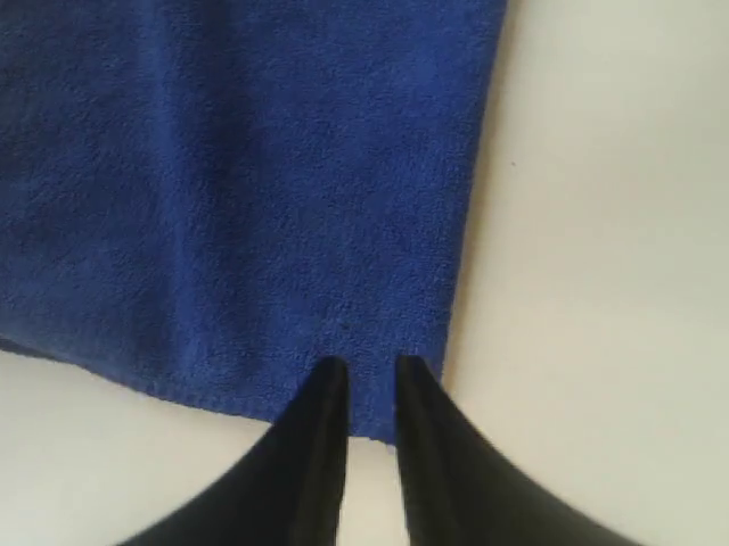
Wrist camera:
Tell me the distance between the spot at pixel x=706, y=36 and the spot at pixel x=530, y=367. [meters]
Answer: About 0.130 meters, straight-line.
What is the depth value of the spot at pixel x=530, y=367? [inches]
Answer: About 7.8 inches.
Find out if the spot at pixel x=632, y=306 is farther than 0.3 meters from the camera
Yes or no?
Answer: No
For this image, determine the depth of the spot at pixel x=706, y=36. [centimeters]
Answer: The spot at pixel x=706, y=36 sits about 19.5 centimeters away.
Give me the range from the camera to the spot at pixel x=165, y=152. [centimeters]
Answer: Roughly 19.5 centimeters from the viewpoint.
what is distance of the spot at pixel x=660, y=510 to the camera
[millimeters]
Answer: It's 192 millimeters away.
